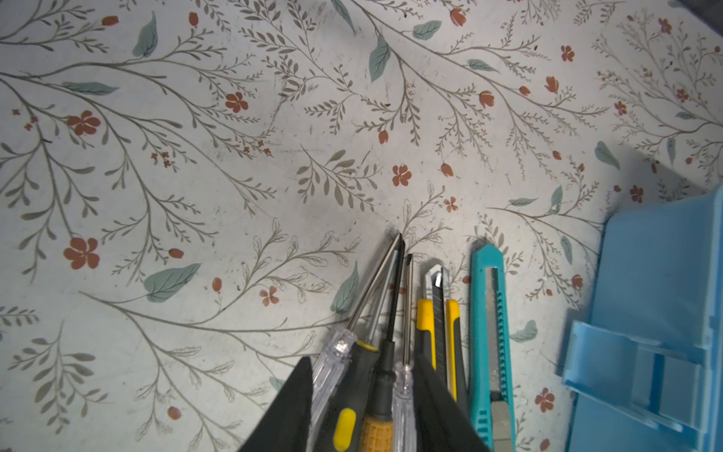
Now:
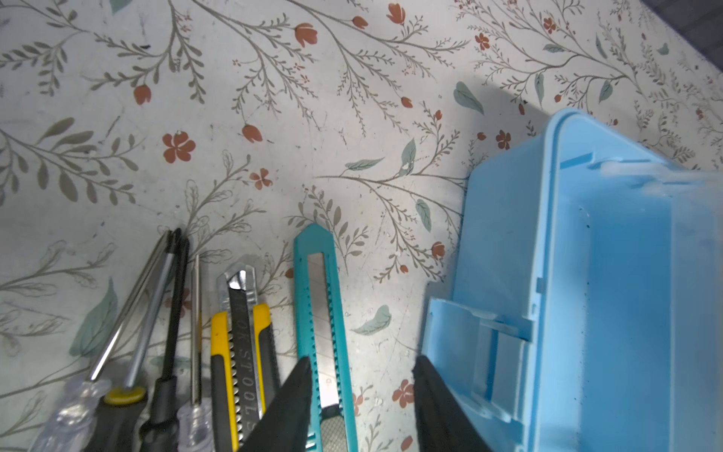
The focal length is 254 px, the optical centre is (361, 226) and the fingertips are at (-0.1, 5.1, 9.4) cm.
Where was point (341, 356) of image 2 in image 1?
[507, 353]
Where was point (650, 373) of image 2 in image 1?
out of view
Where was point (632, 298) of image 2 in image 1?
out of view
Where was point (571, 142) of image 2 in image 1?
out of view
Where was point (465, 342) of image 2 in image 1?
[619, 363]
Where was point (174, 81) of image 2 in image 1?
[402, 129]
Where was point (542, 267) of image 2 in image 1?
[715, 307]
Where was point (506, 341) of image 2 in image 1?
[677, 364]
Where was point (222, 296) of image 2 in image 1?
[426, 288]
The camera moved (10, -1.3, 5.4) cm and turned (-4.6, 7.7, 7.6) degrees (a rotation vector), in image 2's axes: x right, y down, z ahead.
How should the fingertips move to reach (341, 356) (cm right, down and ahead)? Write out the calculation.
In image 1: (507, 353)
Lens distortion: small
With the camera's turn undone = (507, 353) rotated by (4.6, -7.7, -7.6) degrees = (473, 305)
Parallax in x = 473 − 341 = 132 px
Pixels from centre = 473 − 361 = 112 px
Depth = (focal length × move right − pixels from centre × move ahead) / parallax = (254 × 10 − 112 × 5.4) / 132 = (2540 − 604.8) / 132 = 1935.2 / 132 = 14.7 cm
Right of the camera ≈ -1.2 cm
Down from the camera ≈ 7.0 cm
Offset = (right, down, depth) − fingertips = (-1.2, 7.0, 14.7) − (-0.1, 5.1, 9.4) = (-1.1, 1.9, 5.3) cm
If I closed now, would that point be between the fingertips? no
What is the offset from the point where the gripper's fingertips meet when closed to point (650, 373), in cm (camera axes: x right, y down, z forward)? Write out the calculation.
In image 1: out of view, so can't triangulate
Estimated depth ≈ 18.7 cm
Right of the camera ≈ 21.3 cm
Down from the camera ≈ 10.2 cm
Offset = (right, down, depth) − fingertips = (21.3, 10.2, 18.7) − (-0.1, 5.1, 9.4) = (21.4, 5.1, 9.3) cm
If I closed now, would that point be between the fingertips? no
